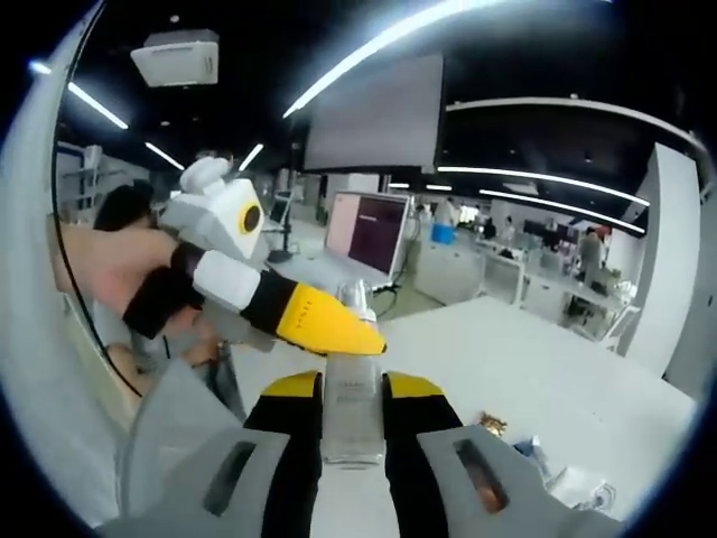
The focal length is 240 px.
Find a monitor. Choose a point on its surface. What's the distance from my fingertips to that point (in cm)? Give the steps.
Where the fingertips would meet: pixel (374, 367), depth ≈ 12.8 cm
Monitor: pixel (366, 223), depth ≈ 73.4 cm
Ahead = object depth - fingertip depth = 73.4 - 12.8 = 60.6 cm
Right of the fingertips ≈ 2.7 cm
Down from the fingertips ≈ -20.1 cm
Total distance = sqrt(ahead^2 + right^2 + down^2) = sqrt(60.6^2 + 2.7^2 + (-20.1)^2) = 63.9 cm
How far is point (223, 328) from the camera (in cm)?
13.4
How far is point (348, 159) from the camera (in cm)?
66.2
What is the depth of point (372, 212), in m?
0.717
